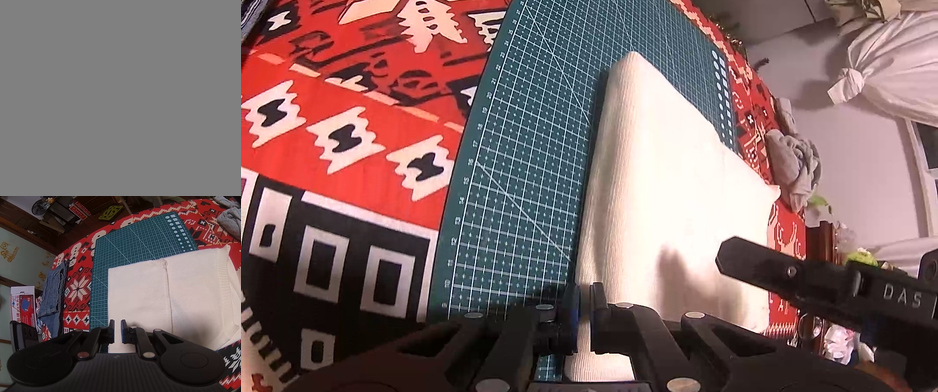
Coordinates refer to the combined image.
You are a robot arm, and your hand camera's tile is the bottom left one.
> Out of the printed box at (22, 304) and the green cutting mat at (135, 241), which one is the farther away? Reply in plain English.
the printed box
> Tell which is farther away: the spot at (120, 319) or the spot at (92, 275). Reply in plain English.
The spot at (92, 275), it's more distant.
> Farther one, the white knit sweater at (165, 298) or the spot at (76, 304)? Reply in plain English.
I think the spot at (76, 304).
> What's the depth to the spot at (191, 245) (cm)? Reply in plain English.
Looks like 20.7 centimeters.
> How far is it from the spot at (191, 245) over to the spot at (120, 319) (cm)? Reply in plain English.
Around 24.3 centimeters, point to point.
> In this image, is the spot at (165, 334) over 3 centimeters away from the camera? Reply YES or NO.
YES
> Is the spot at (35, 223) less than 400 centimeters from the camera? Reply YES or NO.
YES
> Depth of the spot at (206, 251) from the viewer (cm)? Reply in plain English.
I'd estimate 17.0 centimeters.
